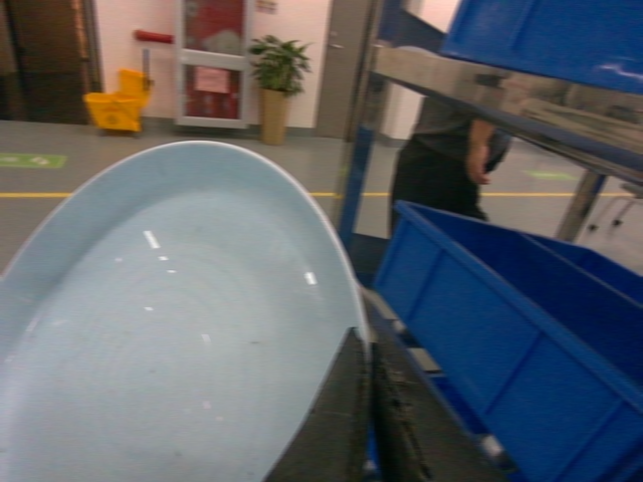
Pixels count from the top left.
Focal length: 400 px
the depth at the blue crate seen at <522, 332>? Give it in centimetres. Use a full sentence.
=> Seen from the camera, the blue crate seen at <522, 332> lies at a depth of 47.5cm.
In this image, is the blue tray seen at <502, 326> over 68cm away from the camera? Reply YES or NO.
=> NO
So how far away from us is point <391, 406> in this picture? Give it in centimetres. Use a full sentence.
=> In this image, the depth of point <391, 406> is roughly 7.5cm.
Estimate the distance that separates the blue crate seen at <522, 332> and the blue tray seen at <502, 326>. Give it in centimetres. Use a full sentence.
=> Going straight from the blue crate seen at <522, 332> to the blue tray seen at <502, 326> covers 2.8cm.
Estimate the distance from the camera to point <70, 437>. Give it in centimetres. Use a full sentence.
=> The depth of point <70, 437> is 14.1cm.
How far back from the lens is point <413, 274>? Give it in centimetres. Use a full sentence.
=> Point <413, 274> appears at a camera distance of 66.6cm.
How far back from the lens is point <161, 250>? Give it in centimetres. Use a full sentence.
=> The depth at point <161, 250> is 15.9cm.
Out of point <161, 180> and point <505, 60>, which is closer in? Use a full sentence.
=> Of point <161, 180> and point <505, 60>, the one in front from the camera's view is point <161, 180>.
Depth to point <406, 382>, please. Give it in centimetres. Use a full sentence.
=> Point <406, 382> has a depth from the camera of 7.9cm.
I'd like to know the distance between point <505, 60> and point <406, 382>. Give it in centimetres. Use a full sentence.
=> distance from point <505, 60> to point <406, 382> is roughly 52.5cm
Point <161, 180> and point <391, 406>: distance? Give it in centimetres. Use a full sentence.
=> The distance separating point <161, 180> and point <391, 406> is roughly 12.7cm.
